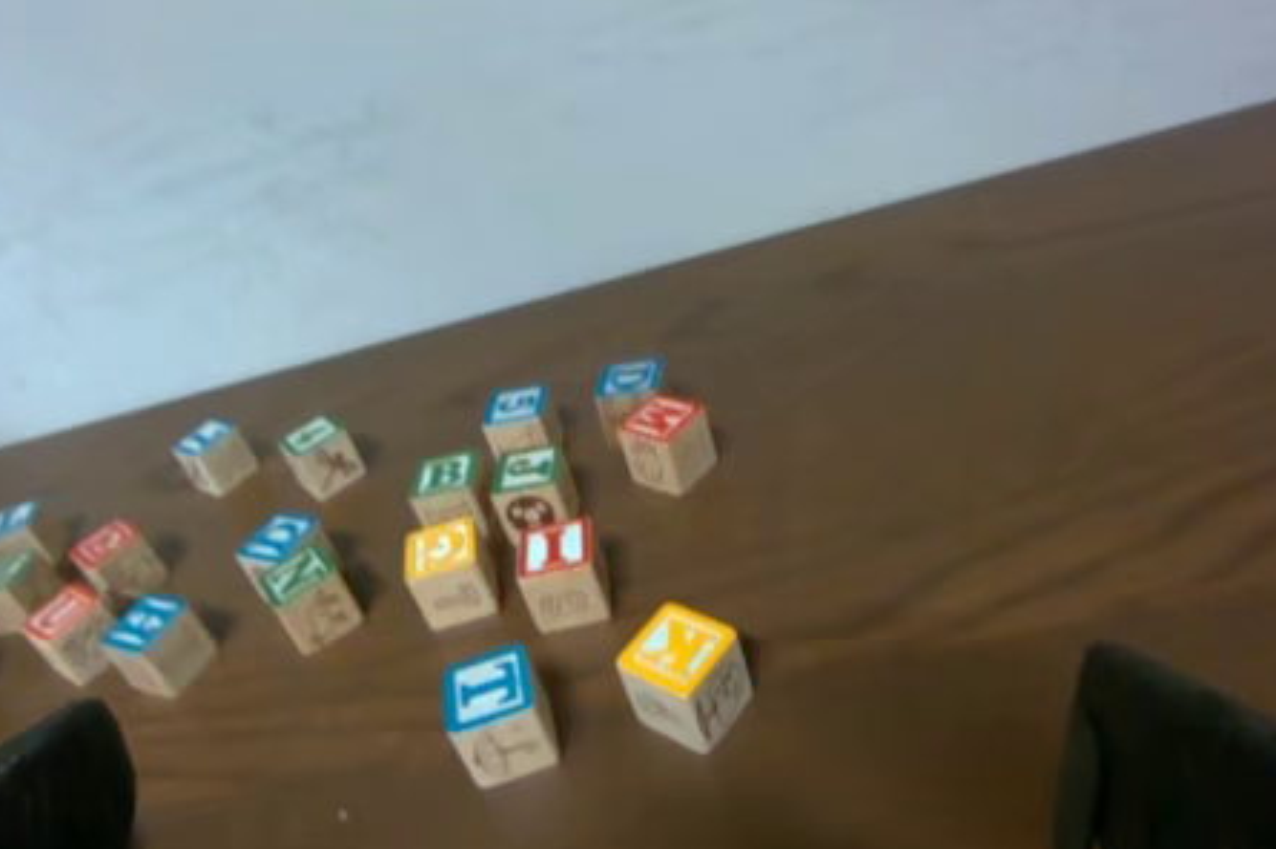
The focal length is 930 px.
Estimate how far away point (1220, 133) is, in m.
0.55
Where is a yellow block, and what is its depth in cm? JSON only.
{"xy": [681, 646], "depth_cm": 30.4}
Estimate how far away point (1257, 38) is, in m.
0.55
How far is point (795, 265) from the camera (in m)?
0.56
